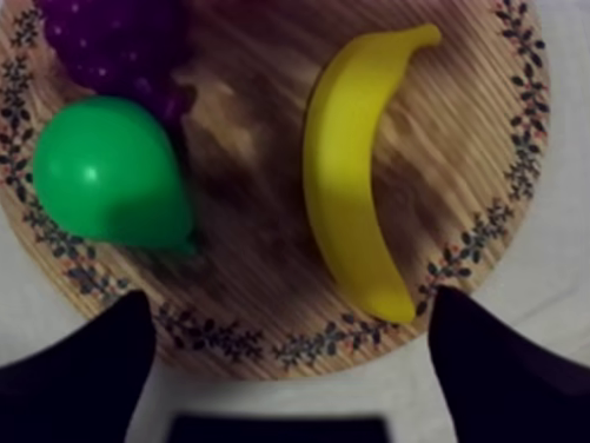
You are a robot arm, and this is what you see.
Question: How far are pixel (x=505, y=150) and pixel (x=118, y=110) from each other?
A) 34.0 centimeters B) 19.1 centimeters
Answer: B

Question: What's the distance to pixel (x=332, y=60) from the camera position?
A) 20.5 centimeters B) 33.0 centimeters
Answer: A

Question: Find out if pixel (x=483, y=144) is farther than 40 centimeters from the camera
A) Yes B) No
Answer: B

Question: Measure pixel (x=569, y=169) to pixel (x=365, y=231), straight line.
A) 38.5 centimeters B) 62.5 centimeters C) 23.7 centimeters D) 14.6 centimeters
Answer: D

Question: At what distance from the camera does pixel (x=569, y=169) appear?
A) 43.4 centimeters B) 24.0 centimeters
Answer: B

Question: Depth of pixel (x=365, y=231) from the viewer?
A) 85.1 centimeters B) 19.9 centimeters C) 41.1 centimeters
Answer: B

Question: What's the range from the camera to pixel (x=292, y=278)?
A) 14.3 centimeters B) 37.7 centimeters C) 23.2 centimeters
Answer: C

